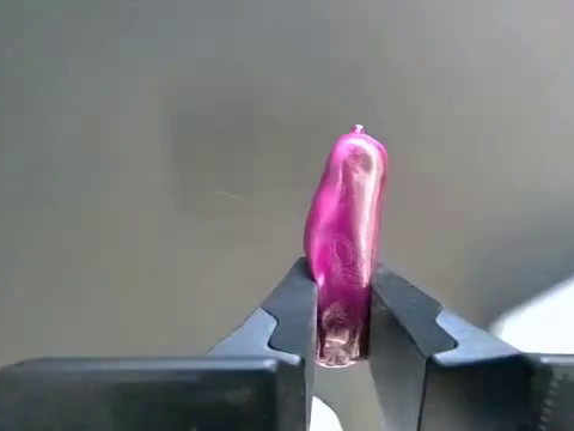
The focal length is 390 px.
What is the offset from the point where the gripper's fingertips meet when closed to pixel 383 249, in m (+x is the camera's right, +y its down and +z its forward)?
(0.040, 0.002, 0.118)

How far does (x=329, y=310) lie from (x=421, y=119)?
149 mm

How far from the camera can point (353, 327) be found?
0.090 m

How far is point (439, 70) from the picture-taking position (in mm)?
196

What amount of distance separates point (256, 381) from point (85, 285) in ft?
0.712

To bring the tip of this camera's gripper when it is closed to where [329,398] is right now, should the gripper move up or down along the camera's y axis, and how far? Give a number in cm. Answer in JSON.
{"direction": "down", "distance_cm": 10.4}

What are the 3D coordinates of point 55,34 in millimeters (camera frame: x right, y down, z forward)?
(-105, -82, 181)

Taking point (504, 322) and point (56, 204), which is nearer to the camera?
point (56, 204)

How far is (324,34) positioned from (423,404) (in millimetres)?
173

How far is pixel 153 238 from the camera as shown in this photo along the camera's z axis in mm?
215

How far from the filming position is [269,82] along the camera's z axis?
193mm

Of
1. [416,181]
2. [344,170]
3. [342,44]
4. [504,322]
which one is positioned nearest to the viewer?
[344,170]

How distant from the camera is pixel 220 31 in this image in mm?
185

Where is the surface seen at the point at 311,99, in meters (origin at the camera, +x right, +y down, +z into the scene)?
(0.013, -0.059, 0.197)

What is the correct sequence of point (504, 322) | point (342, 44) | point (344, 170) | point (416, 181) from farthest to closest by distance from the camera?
point (504, 322), point (416, 181), point (342, 44), point (344, 170)

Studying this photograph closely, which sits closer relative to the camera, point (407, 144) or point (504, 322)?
point (407, 144)

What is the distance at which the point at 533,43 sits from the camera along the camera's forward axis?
19.5 centimetres

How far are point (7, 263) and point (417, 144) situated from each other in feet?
0.752

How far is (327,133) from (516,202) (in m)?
0.122

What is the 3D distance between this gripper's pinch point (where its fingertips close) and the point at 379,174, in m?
0.034

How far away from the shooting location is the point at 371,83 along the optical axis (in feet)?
0.643

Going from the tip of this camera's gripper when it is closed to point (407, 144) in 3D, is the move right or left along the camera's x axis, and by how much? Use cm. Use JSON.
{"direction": "right", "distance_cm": 4.8}

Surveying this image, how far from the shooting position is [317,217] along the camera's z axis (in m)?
0.093

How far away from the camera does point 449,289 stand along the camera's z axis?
0.238 meters

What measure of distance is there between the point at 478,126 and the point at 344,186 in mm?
155

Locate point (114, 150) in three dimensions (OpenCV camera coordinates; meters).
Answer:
(-0.086, -0.033, 0.199)

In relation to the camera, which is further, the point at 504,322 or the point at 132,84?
the point at 504,322
